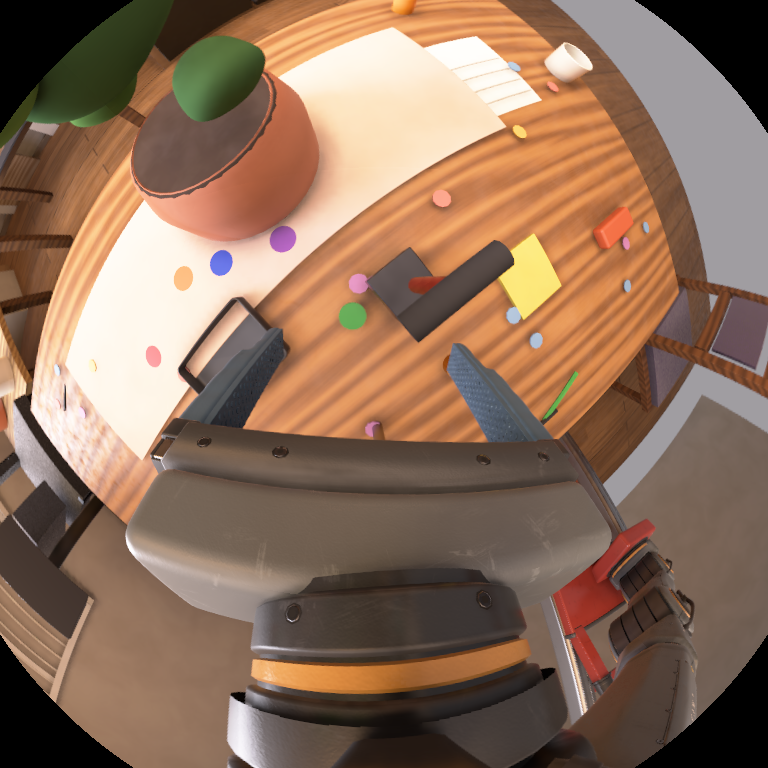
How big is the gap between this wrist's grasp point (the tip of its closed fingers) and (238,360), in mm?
98

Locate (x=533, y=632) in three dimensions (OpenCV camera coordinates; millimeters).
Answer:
(1568, 2606, 1747)

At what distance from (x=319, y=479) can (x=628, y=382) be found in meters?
2.37

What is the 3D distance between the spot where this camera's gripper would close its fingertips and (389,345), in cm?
25.8

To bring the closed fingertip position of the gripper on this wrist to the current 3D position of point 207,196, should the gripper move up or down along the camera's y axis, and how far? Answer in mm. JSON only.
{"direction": "up", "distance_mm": 171}

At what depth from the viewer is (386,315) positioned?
0.44 m

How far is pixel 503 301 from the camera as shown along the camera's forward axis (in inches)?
17.94

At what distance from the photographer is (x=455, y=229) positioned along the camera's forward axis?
402 millimetres

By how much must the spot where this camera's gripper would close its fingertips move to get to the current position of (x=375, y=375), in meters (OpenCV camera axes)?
(-0.003, 0.012, 0.270)

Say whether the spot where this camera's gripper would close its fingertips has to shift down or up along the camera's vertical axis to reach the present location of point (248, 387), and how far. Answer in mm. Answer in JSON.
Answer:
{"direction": "down", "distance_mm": 28}

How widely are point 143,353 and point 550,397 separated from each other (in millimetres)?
860

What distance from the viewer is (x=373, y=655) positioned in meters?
0.03

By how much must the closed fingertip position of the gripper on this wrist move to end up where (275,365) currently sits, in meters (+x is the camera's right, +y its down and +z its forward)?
(-0.062, 0.014, -0.027)

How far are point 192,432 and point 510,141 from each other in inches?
24.61

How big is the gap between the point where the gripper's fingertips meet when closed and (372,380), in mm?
273

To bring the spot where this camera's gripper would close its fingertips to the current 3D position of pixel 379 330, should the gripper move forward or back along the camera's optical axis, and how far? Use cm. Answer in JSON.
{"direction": "forward", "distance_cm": 24.3}

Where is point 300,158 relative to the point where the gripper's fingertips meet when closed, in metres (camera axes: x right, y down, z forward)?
(-0.090, -0.250, 0.042)

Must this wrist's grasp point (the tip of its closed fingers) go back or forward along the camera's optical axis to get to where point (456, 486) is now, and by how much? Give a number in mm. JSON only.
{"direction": "back", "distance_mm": 139}

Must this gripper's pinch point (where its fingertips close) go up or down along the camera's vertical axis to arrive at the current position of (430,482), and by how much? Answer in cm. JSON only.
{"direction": "down", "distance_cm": 5.2}

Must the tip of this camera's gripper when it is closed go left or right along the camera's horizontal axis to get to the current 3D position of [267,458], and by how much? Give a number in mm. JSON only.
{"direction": "left", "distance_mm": 19}
